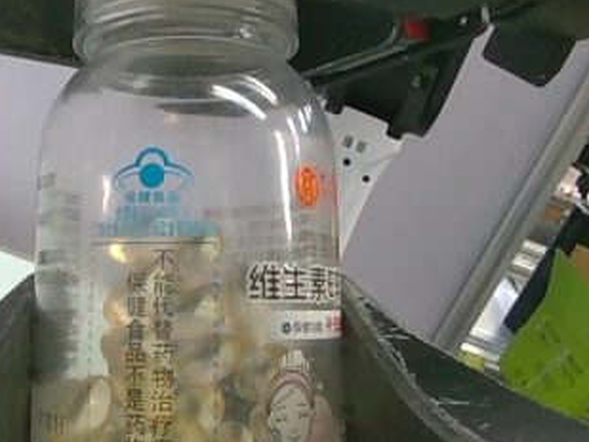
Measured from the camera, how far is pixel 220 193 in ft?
0.355

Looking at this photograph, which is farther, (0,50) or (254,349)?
(0,50)

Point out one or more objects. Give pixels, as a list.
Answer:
- round clear jar (191,290)

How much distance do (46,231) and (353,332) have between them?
5.0cm

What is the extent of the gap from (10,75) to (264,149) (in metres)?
0.761

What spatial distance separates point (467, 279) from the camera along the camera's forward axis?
890 millimetres

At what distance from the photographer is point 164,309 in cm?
10.5

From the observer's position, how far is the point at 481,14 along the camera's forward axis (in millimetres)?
206

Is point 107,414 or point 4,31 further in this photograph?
point 4,31

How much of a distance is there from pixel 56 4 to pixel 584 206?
0.988 metres

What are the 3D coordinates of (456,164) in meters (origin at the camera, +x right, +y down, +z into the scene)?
(0.172, -0.062, 0.831)

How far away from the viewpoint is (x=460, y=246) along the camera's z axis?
2.866 ft

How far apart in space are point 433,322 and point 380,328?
82.3cm

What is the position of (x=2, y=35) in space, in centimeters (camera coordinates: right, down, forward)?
(-5.9, -3.8, 14.4)

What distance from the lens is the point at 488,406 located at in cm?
8.8

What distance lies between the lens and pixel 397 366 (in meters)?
0.100

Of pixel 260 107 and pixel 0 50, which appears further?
pixel 0 50

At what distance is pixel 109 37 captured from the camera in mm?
115
